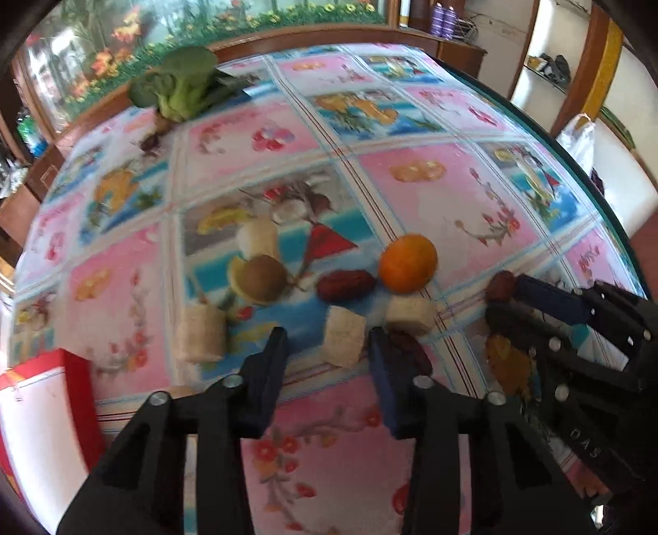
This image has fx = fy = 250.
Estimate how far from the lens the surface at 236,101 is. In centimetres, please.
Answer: 25.1 cm.
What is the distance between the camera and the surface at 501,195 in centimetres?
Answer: 17.1 cm.
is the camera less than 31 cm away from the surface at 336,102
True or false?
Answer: True.
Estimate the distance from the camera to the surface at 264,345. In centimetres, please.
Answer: 12.1 cm.
